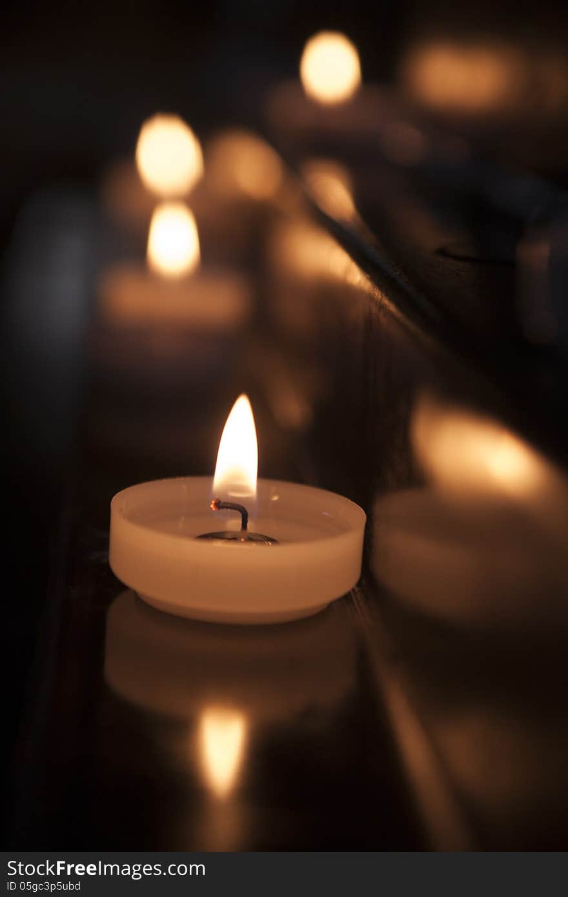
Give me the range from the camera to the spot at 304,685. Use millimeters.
237 millimeters
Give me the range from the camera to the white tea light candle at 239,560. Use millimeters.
243 millimeters
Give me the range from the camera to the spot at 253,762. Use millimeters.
219 millimeters
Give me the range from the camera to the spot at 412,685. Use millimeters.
241 millimeters
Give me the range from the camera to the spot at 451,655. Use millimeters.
230 millimeters
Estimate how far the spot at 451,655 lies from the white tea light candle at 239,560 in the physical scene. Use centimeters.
3.5 centimeters
